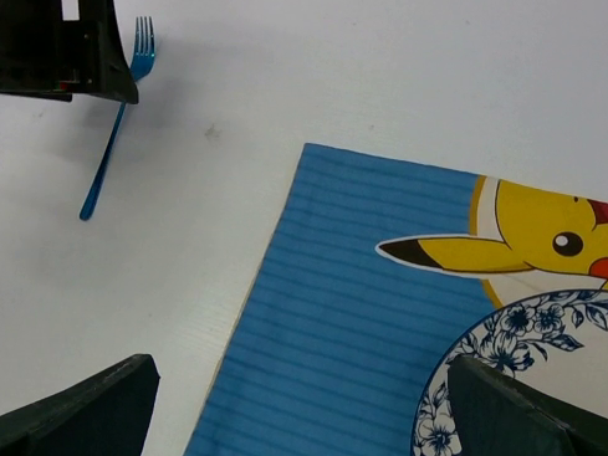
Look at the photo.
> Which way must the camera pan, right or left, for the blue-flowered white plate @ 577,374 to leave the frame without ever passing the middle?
Left
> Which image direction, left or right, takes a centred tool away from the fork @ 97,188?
Right
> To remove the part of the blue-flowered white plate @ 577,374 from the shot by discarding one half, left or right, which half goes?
Right
